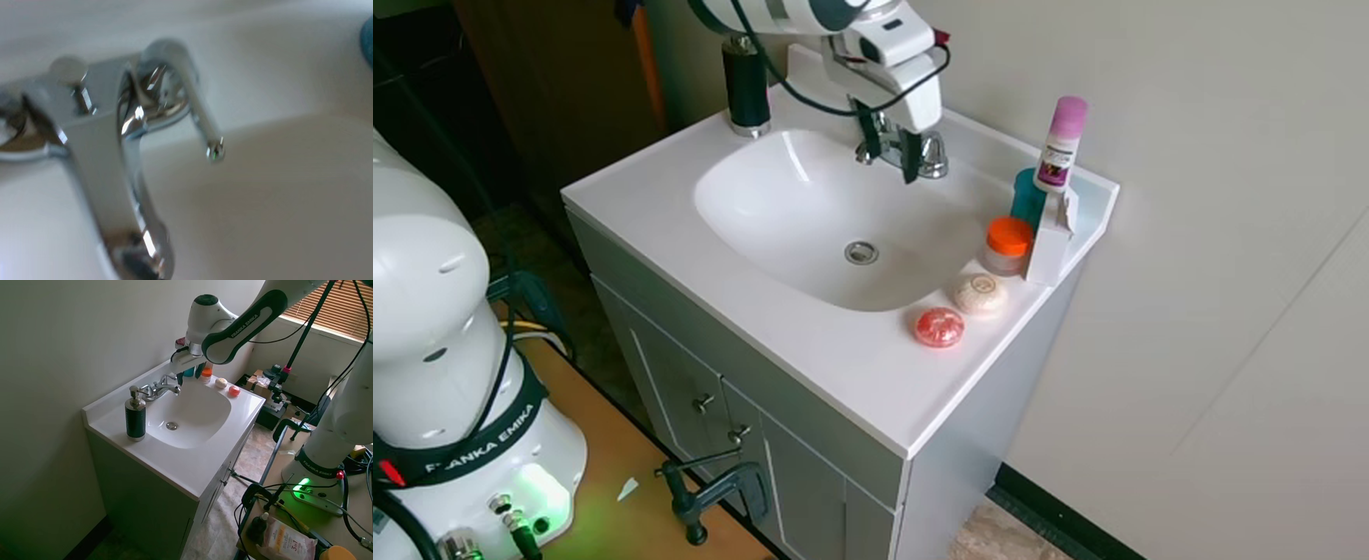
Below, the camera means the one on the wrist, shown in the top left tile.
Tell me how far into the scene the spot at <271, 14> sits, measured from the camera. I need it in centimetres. Roughly 23.7 centimetres.
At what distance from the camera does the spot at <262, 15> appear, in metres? Roughly 0.236 metres.
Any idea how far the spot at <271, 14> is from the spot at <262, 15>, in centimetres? Roughly 0.6 centimetres.
